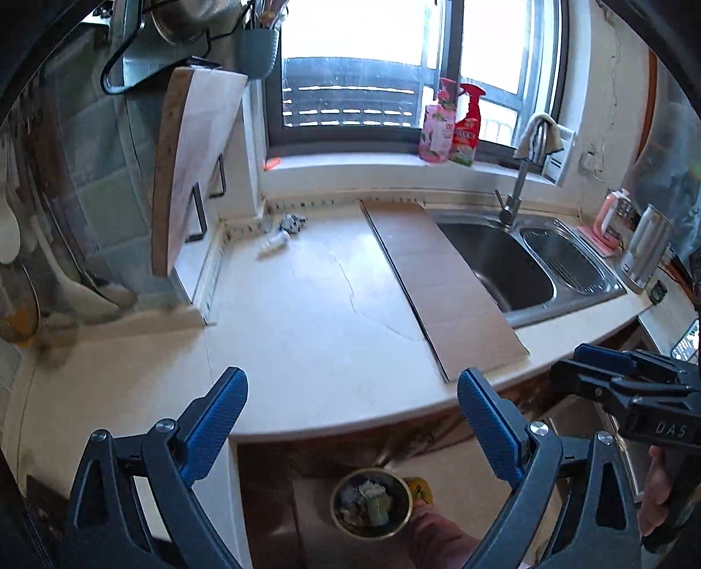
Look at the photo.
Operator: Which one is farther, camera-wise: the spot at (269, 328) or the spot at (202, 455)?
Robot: the spot at (269, 328)
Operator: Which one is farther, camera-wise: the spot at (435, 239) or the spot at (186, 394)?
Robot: the spot at (435, 239)
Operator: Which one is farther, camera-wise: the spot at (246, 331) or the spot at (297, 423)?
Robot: the spot at (246, 331)
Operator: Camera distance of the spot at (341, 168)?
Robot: 63.6 cm
